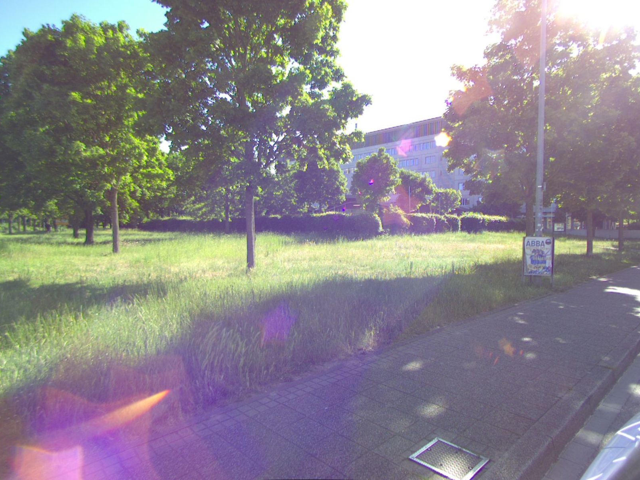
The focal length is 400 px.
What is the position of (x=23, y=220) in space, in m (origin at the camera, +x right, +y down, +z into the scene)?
(-52.73, -3.36, 69.49)

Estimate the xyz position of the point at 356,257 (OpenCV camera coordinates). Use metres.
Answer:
(1.52, 0.71, 16.79)

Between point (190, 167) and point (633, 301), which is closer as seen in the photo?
point (633, 301)

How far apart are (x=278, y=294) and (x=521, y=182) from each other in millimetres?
9932

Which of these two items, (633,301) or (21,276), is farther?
(21,276)

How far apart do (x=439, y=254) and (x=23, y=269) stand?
16.8m

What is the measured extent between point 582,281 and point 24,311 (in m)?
12.1

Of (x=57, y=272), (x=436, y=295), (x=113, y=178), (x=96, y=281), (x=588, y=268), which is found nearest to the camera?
(x=436, y=295)

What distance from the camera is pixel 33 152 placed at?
47.4ft

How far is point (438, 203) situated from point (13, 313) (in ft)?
150

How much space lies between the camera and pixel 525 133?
1107cm

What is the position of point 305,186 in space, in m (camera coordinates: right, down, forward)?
(-1.52, -5.37, 41.04)

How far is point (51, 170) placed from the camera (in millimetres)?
16492

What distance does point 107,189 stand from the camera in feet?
57.2

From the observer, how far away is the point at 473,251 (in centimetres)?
2087

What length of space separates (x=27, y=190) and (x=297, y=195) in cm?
2426

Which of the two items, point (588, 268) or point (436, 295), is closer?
point (436, 295)

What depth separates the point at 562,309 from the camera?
271 inches

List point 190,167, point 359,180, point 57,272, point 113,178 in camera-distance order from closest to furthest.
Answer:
point 57,272 → point 190,167 → point 113,178 → point 359,180

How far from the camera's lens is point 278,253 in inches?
706

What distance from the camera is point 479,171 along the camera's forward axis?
15226 millimetres

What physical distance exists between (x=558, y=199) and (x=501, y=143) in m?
8.91

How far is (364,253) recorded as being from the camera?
18.1 meters
